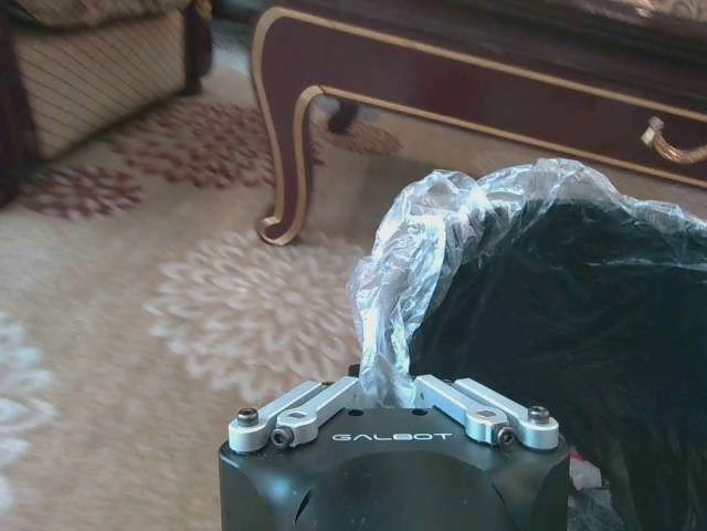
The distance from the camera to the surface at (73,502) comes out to 44.1 cm.
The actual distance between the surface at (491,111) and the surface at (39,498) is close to 75.1 cm.
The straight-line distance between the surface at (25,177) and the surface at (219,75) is 97.2 cm.
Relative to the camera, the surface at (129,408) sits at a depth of 53.4 cm.
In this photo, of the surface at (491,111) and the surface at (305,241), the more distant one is the surface at (305,241).
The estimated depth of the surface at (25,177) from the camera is 88.0 cm.
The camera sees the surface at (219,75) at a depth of 166.1 cm.
